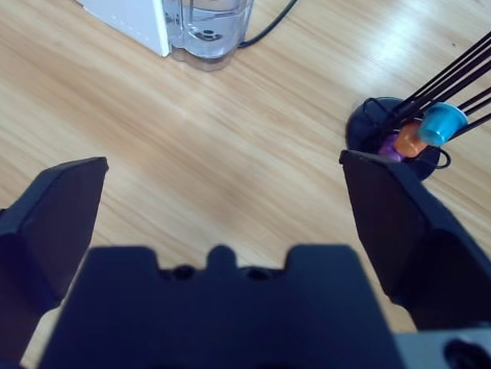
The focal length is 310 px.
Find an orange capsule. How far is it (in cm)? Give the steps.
Pixel: (409, 144)
Endpoints: (402, 128), (421, 150)
Size in pixels = sqrt((421 - 402)^2 + (150 - 128)^2) = 29 px
True size: about 2.7 cm
Depth = focal length * true size / size in pixels = 310 * 2.7 / 29 = 28.9 cm
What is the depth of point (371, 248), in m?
0.102
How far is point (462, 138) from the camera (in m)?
0.378
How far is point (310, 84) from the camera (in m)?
0.382
